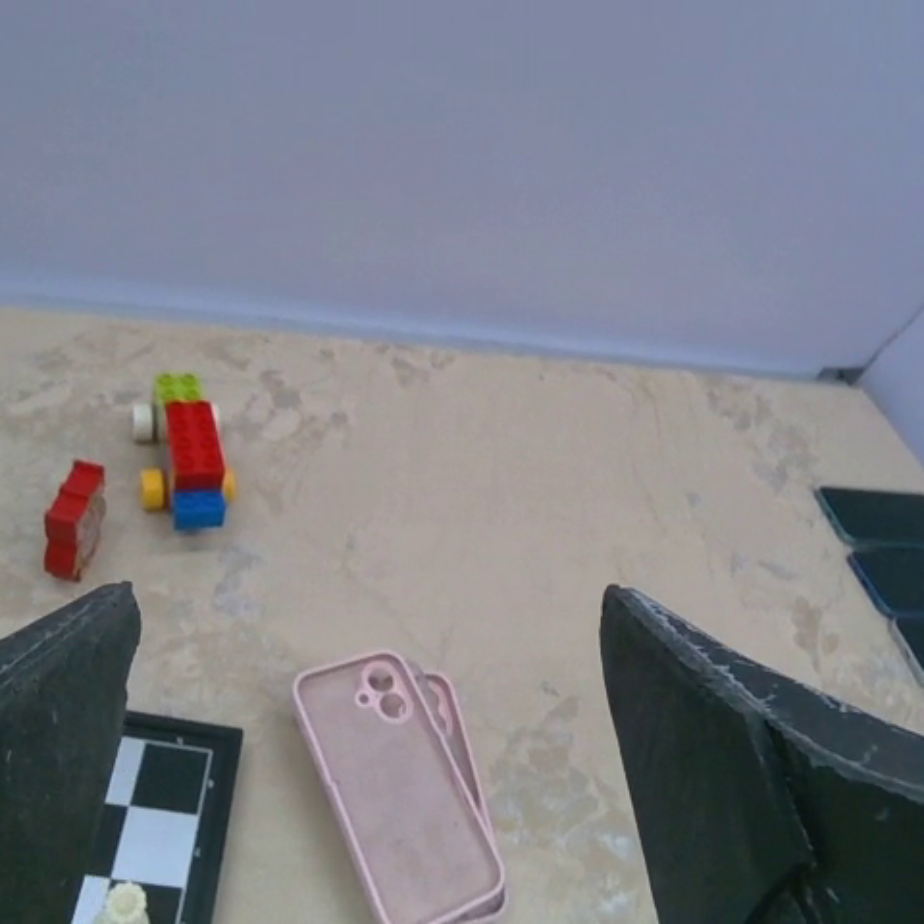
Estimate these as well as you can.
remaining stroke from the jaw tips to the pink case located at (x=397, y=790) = 9 cm
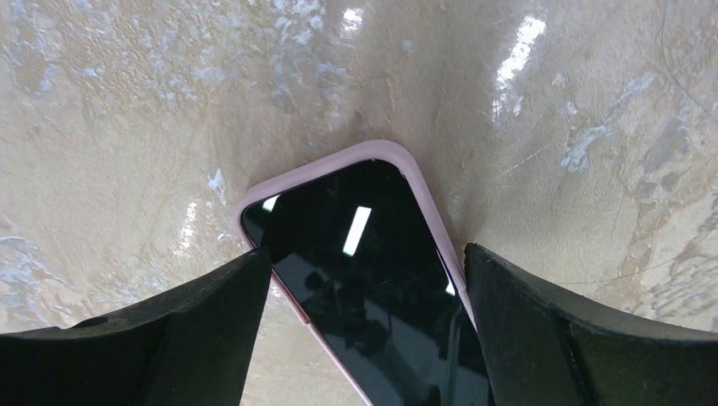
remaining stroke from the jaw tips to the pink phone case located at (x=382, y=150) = 2 cm
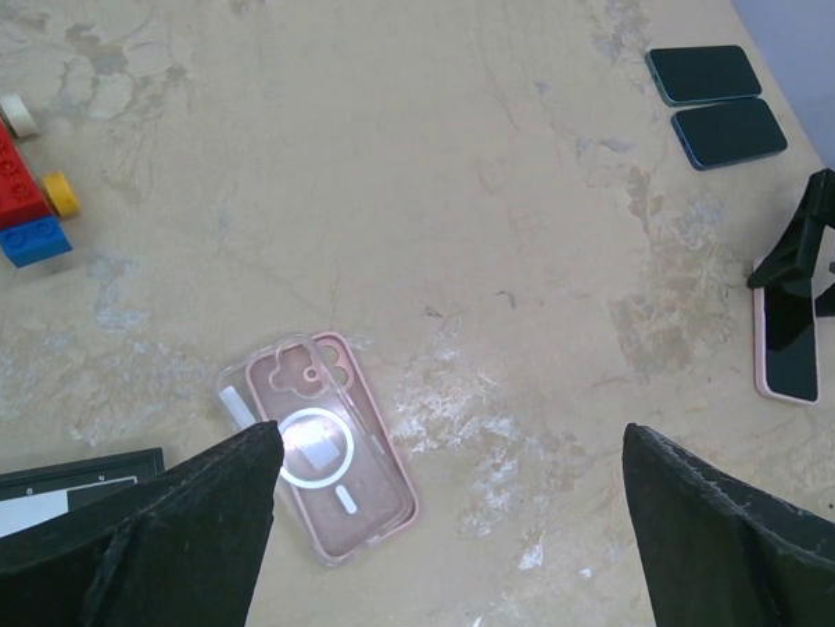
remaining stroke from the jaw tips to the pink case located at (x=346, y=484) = 12 cm
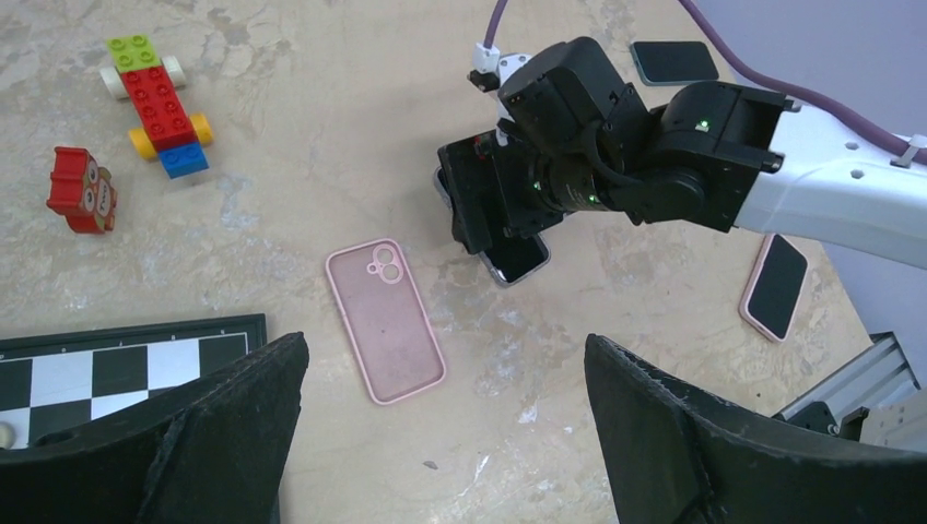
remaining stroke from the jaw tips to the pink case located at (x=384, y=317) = 18 cm
